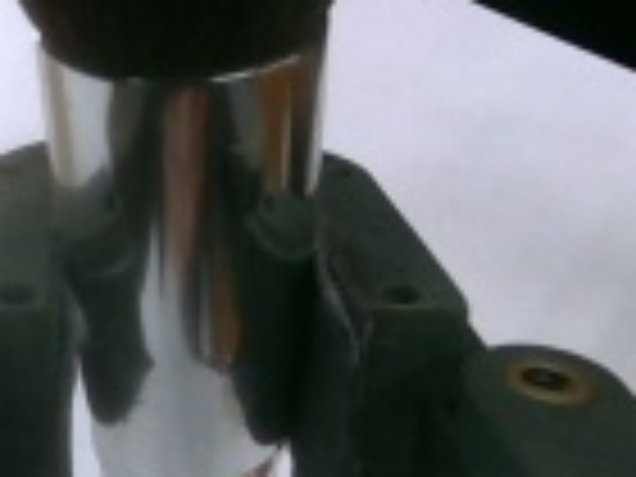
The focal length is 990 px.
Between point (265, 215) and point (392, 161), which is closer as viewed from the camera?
point (265, 215)

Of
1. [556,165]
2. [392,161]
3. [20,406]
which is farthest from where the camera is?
[556,165]

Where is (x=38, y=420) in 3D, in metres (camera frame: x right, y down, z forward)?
(-0.022, 0.015, 0.076)

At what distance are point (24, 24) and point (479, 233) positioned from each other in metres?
0.221

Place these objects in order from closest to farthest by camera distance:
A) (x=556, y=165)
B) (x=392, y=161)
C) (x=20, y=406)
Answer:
(x=20, y=406) < (x=392, y=161) < (x=556, y=165)

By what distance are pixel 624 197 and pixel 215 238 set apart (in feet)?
1.354

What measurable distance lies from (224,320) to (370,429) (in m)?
0.016

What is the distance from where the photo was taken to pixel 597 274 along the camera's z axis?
415 millimetres

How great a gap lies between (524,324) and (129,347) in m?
0.300

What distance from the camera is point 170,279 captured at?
8.4 cm

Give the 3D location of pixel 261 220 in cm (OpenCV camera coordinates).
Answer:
(-0.5, -0.2, 8.3)

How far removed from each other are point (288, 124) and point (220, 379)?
2.5 centimetres

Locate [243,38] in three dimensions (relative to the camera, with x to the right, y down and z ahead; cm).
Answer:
(-0.6, -1.5, 7.4)

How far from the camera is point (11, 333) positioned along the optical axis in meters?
0.074

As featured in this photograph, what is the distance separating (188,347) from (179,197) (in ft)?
0.050

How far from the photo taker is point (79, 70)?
0.246 ft

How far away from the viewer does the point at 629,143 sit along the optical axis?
51.6 cm

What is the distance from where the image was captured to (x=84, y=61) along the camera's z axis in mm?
74

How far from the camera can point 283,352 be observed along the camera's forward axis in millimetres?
92

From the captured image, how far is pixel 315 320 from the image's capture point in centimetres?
8.9

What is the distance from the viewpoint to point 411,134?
0.462m
